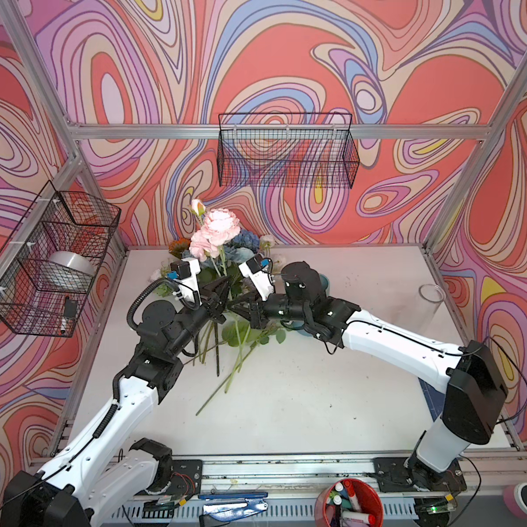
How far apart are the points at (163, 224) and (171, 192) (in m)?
0.149
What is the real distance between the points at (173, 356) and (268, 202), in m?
0.721
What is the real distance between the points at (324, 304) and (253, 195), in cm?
61.7
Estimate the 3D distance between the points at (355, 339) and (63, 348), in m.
0.799
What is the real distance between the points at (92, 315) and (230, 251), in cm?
51.1
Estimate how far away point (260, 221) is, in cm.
120.9
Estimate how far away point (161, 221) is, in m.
1.186
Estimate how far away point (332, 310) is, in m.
0.605
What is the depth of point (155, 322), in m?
0.541
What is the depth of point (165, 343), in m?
0.562
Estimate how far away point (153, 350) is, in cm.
58.1
